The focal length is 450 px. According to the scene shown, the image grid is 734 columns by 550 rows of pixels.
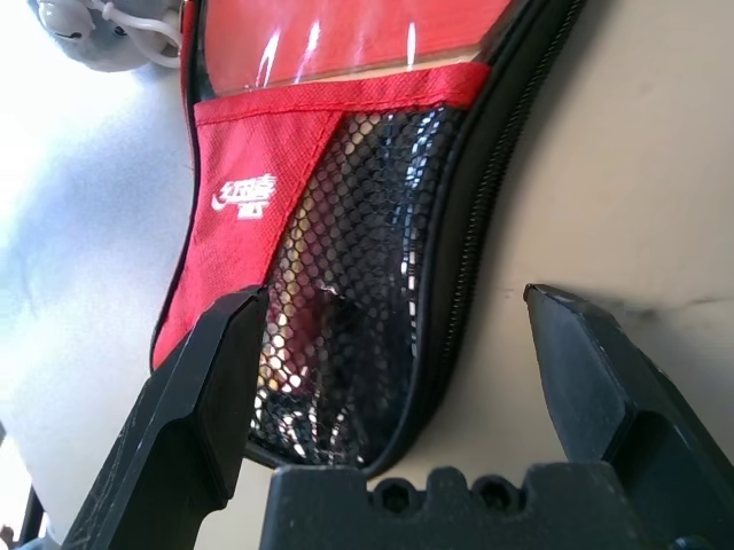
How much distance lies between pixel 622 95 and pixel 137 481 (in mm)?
147

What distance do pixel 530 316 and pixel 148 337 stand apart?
187mm

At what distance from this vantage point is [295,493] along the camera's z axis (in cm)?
6.1

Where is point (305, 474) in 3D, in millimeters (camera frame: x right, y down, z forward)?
(-8, 29, 64)

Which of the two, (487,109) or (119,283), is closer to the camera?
(487,109)

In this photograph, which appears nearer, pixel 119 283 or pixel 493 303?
pixel 493 303

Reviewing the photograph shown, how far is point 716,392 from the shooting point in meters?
0.11

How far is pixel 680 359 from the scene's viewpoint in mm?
111

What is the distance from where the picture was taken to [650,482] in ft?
0.26

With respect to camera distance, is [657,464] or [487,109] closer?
[657,464]

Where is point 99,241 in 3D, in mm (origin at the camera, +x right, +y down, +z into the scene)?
(-157, -20, 269)

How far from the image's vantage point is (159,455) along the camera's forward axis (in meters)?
0.07

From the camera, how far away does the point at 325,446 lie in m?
0.14

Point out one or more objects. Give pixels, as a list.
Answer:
- mesh pocket [343, 308]

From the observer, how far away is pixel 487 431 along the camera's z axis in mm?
131

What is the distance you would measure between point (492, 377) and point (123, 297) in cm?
20.5

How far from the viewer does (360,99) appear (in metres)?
0.14

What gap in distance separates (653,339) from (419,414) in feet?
0.21
